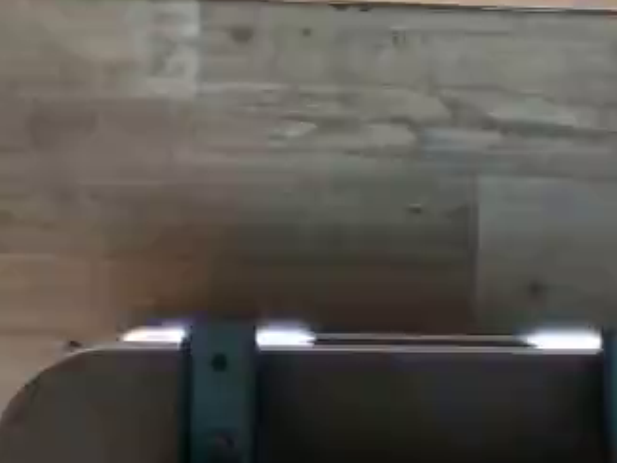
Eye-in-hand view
Find the distance between the surface at (128, 300) and the camera. Answer in cm. -> 100.9 centimetres
which of the surface at (496, 420) and the surface at (408, 44) does the camera see from farther away -> The surface at (408, 44)
What's the camera's distance to the surface at (465, 361)? Answer in cm. -> 67.3 centimetres
Which is further off, the surface at (84, 353) or the surface at (425, 80)? -> The surface at (425, 80)
I want to know how far the surface at (379, 185) is from the camera. Answer in cm. -> 99.1 centimetres
Please determine how far apart the surface at (496, 420) and the surface at (128, 300) are. Answer in cm. -> 43.2 centimetres
